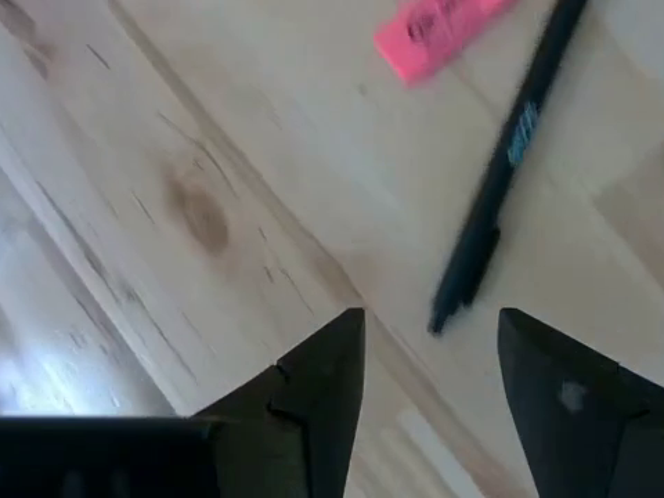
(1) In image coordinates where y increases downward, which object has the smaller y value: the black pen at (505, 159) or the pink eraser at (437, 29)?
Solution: the pink eraser
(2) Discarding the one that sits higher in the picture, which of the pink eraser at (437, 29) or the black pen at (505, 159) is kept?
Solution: the black pen
